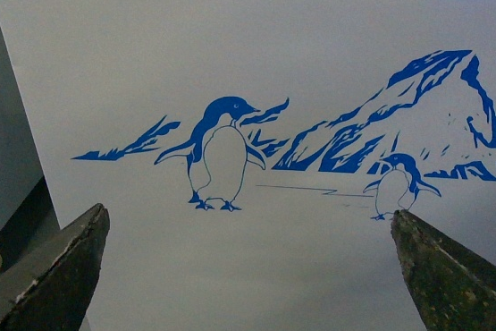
Determine how far the end effector tips are from the fridge located at 244,31. Give it in cm. -> 20.1
